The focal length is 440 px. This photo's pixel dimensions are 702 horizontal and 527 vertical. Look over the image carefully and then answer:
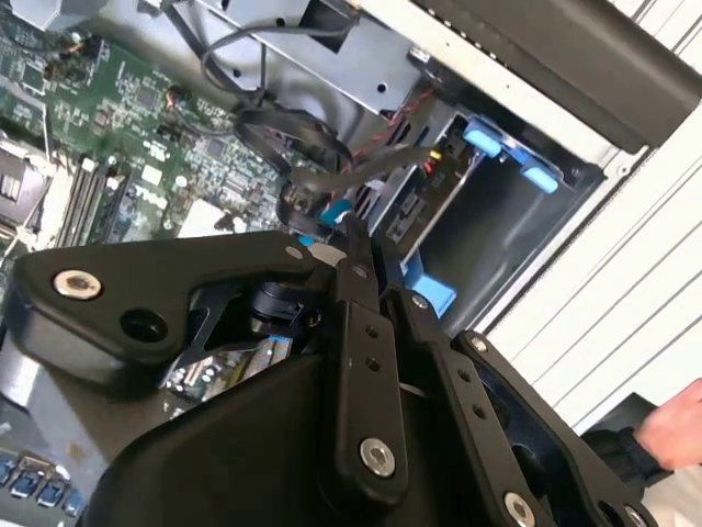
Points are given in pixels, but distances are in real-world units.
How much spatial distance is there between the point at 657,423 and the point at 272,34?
2.271 ft

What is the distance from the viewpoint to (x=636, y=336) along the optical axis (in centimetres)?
41.4

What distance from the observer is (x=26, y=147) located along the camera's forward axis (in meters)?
0.324

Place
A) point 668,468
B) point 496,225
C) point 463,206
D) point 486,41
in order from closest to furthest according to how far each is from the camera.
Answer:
point 486,41 → point 496,225 → point 463,206 → point 668,468

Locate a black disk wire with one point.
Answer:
(315, 181)

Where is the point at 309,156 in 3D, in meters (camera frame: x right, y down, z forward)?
(-0.030, -0.080, 0.331)

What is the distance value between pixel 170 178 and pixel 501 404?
31.0cm

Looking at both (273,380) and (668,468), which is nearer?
(273,380)

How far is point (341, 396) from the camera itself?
0.242ft

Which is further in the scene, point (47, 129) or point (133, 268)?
point (47, 129)

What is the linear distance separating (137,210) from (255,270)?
300 mm

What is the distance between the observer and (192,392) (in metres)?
0.425

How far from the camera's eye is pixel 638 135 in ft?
0.555

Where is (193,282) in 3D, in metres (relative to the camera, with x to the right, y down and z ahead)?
(-0.030, 0.004, 0.084)

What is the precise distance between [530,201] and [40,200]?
0.369 metres

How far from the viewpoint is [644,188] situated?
1.138ft

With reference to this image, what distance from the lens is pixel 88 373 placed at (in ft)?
0.213

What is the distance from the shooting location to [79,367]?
0.212 feet
